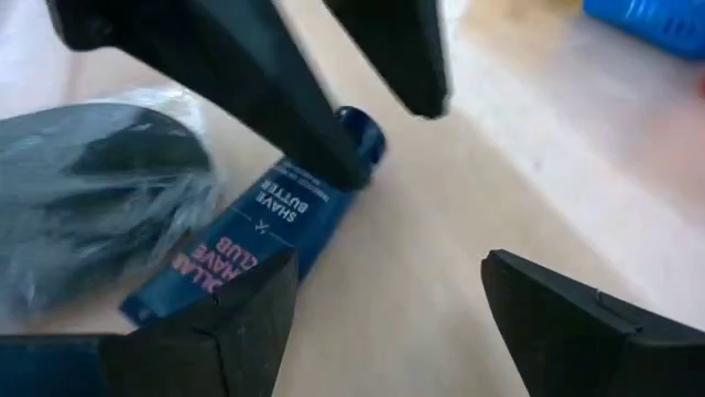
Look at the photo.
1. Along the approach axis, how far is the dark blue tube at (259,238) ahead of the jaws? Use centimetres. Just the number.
0.6
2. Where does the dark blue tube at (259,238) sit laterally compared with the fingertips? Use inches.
1.6 left
